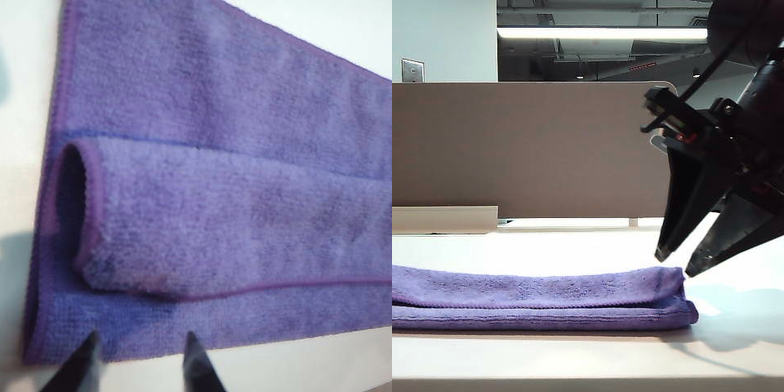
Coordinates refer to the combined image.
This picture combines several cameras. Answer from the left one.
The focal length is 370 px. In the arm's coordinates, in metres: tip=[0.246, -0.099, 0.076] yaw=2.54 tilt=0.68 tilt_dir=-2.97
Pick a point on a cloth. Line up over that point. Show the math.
Cloth: at (238, 203)
Spot straight below the gripper: (89, 293)
Gap right in the picture ≈ 0.052 m
Gap up in the picture ≈ 0.033 m
Picture right, in the arm's axes = (cos(yaw), sin(yaw)) = (cos(2.54), sin(2.54)) = (-0.824, 0.566)
Picture up, in the arm's axes = (-sin(yaw), cos(yaw)) = (-0.566, -0.824)
Move = gap right × picture right + gap up × picture up = 0.052 × (-0.824, 0.566) + 0.033 × (-0.566, -0.824) = (-0.062, 0.002) m
New position = tip + move = (0.246, -0.099) + (-0.062, 0.002) = (0.184, -0.097) m
Length of the move = √((-0.062)² + 0.002²) = 0.062 m
Already lined up (within 0.02 m)? 0.062 ≥ 0.02, so no
